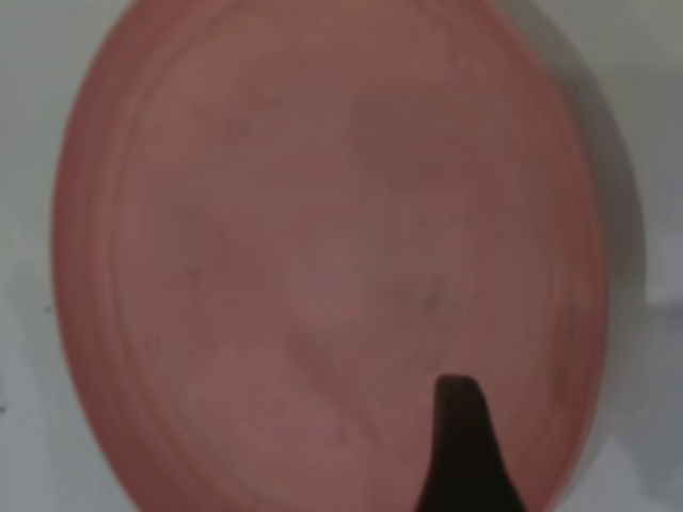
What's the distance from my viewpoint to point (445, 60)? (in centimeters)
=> Its depth is about 18.2 centimeters.
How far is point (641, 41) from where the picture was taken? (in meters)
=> Looks like 0.156 meters.
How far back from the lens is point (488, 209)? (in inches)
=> Around 7.1 inches.
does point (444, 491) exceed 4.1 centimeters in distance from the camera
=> Yes
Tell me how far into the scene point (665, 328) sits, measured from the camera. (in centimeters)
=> Maybe 15.8 centimeters.
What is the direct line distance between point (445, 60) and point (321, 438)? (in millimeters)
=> approx 126 millimeters
